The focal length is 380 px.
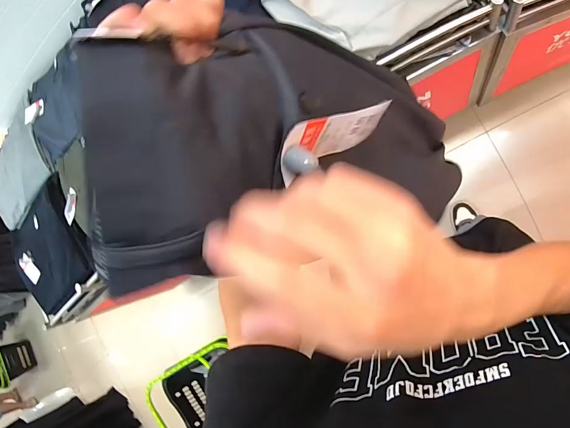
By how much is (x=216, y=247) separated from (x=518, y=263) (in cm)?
18.5

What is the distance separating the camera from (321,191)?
166mm

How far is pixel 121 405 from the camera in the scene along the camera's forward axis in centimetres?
197.2

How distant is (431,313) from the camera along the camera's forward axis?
0.17 meters

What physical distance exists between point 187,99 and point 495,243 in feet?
1.48

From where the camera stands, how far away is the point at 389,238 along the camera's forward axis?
0.15 m

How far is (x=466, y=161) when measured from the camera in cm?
122.2

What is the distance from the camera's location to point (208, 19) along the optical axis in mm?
201

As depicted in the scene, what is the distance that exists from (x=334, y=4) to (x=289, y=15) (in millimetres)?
86

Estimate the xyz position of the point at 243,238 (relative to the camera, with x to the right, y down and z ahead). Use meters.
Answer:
(-0.018, 0.010, 0.162)

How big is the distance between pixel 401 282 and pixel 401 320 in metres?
0.02

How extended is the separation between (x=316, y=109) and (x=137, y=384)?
2305mm

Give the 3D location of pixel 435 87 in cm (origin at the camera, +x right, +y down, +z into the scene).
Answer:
(35.3, -31.6, 82.6)

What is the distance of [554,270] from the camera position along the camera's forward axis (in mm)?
217

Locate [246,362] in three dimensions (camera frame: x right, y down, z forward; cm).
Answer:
(-3.8, 13.0, 31.6)

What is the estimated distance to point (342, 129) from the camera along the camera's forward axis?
0.25 m

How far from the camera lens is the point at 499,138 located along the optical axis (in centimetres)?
118.5
